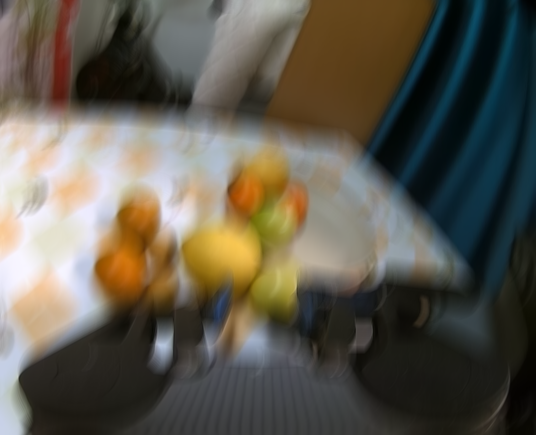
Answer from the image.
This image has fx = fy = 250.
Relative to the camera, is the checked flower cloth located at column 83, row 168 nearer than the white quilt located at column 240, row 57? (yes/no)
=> Yes.
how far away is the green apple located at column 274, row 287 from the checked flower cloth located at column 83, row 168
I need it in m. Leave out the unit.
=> 0.275
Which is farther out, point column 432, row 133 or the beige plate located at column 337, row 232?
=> point column 432, row 133
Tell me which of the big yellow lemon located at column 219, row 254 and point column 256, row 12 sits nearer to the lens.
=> big yellow lemon located at column 219, row 254
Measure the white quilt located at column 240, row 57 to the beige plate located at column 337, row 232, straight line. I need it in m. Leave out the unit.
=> 0.657
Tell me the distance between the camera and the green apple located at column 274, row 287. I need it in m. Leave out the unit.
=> 0.181
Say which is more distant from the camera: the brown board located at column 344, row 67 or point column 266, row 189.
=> brown board located at column 344, row 67
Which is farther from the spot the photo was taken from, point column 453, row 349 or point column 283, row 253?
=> point column 283, row 253
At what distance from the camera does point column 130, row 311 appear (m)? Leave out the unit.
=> 0.086
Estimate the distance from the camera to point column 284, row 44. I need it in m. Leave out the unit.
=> 0.671
